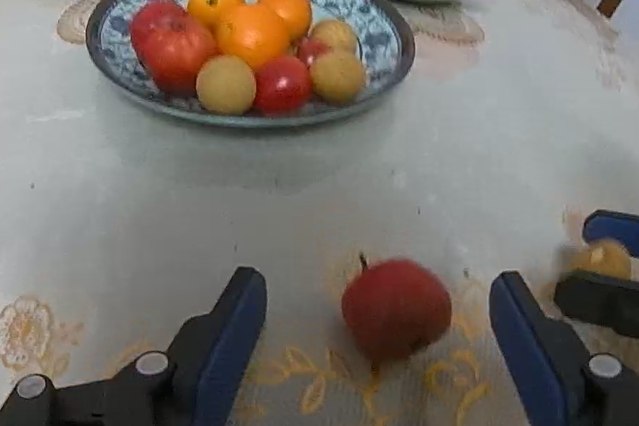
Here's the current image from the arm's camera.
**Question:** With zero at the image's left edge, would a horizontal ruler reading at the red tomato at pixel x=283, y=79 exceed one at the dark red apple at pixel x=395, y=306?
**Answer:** no

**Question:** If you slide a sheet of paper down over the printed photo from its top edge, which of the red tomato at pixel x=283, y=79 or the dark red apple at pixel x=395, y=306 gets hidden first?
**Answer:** the red tomato

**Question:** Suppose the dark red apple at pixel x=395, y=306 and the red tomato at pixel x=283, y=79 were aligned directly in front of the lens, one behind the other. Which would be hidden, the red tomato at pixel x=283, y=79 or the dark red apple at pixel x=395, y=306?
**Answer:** the red tomato

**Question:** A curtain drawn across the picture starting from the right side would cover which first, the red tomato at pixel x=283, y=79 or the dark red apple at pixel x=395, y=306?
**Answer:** the dark red apple

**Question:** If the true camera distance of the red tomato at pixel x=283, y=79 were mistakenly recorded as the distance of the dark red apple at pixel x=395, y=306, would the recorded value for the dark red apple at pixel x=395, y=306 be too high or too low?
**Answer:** too high

